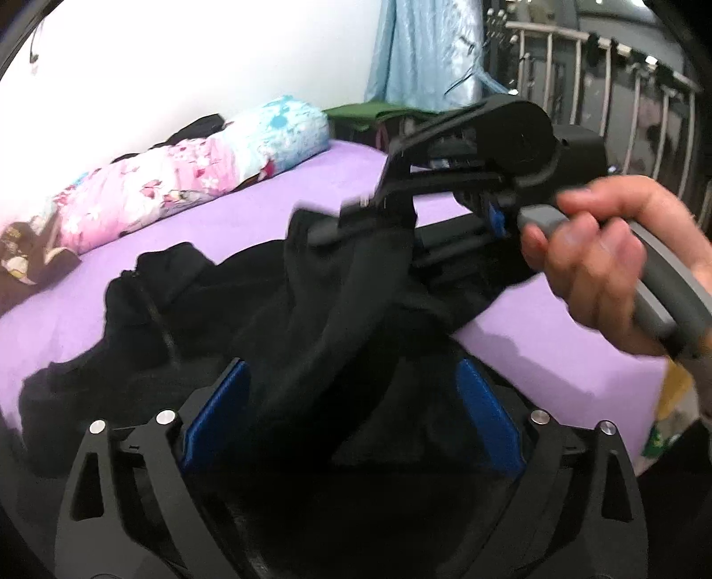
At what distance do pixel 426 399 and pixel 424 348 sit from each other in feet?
0.168

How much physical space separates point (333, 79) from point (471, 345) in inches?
51.01

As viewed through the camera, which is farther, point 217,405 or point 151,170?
point 151,170

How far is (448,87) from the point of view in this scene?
81.6cm

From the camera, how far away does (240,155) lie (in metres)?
0.691

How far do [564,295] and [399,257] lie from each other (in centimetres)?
8.2

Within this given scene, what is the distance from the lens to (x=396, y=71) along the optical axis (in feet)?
3.262

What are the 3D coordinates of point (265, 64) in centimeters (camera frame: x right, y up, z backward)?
(-36.1, 93.4, -81.9)

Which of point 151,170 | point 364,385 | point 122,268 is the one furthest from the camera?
point 151,170

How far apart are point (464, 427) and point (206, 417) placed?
0.187m

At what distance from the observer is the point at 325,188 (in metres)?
0.648

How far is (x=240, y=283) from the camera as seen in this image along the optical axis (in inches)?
11.63

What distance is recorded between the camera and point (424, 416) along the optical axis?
0.640ft

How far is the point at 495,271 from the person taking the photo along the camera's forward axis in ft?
0.404

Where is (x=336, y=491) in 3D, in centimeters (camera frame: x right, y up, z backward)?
(-1.1, -14.0, -15.3)

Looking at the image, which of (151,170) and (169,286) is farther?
(151,170)

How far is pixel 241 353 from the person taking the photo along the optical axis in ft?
0.776

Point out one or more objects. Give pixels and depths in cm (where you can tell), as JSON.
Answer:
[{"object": "purple bed", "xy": [214, 232], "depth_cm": 50.5}, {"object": "large black fleece garment", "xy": [232, 303], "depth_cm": 27.6}, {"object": "blue curtain", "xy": [423, 54]}]
